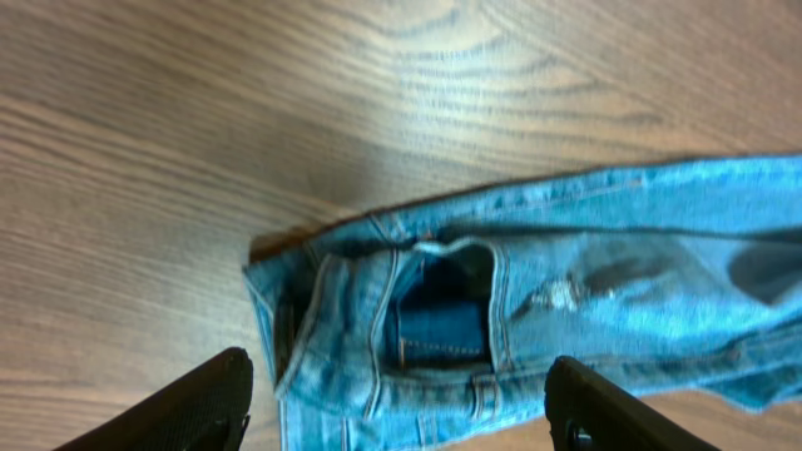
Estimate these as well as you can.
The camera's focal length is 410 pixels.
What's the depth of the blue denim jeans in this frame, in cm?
approx. 25.4 cm
